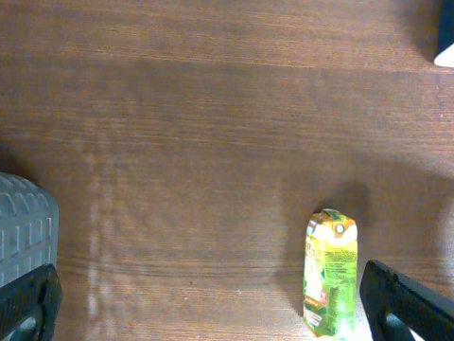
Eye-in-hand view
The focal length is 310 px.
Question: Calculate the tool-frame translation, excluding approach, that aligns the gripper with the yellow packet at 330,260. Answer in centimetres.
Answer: right 12.4 cm; down 15.6 cm

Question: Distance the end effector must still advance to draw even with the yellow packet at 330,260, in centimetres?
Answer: 17.9 cm

